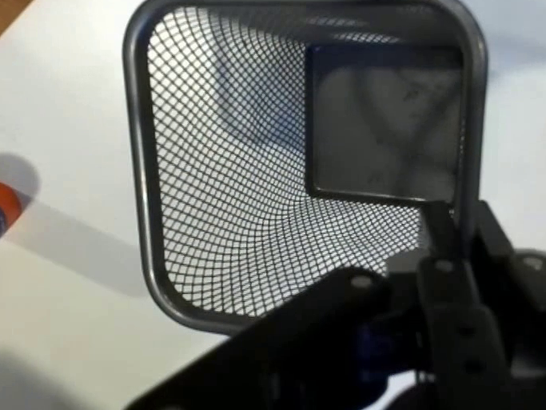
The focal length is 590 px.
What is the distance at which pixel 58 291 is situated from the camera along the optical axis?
0.328 m

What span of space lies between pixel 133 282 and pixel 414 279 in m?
0.226

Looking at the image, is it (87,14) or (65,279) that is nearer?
(87,14)

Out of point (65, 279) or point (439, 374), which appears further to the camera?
point (65, 279)

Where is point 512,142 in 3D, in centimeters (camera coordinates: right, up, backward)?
(12.9, 3.4, -30.3)

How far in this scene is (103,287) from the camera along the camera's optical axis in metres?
0.329

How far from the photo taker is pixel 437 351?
91mm

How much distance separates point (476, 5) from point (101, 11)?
6.90 inches

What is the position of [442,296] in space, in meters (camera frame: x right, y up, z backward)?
(0.033, -0.018, -0.112)

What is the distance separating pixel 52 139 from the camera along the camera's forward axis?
0.963 ft

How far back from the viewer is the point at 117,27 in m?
0.273

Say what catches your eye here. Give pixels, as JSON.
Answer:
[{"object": "bin", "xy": [232, 207]}]

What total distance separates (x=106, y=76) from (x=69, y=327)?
14.1cm

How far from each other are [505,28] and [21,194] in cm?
25.2

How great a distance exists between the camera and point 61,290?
1.076 feet

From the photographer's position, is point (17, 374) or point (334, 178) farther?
point (17, 374)

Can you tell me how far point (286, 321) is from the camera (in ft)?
0.360

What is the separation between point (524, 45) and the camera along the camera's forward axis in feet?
0.924
